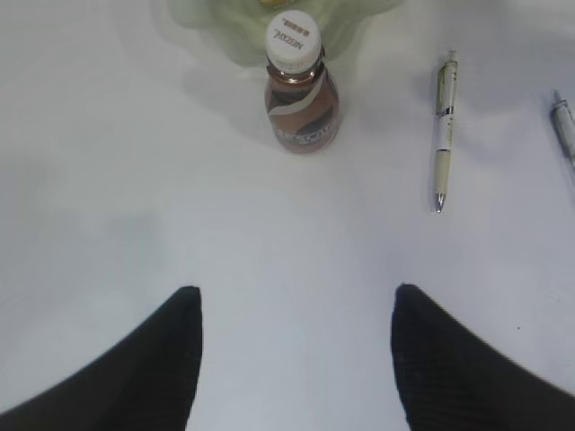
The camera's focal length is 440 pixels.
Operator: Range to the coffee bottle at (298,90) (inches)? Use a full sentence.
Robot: The coffee bottle at (298,90) is at a depth of 11.1 in.
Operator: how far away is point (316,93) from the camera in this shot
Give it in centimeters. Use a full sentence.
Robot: From the lens, point (316,93) is about 29.7 cm away.
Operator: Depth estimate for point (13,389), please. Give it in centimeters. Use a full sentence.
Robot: Point (13,389) sits 39.1 cm from the camera.
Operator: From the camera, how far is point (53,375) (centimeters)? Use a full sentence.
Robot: Relative to the camera, point (53,375) sits at a depth of 39.1 cm.
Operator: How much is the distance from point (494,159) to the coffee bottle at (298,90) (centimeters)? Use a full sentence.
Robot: distance from point (494,159) to the coffee bottle at (298,90) is roughly 20.8 cm
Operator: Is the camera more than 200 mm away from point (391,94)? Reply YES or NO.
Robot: YES.
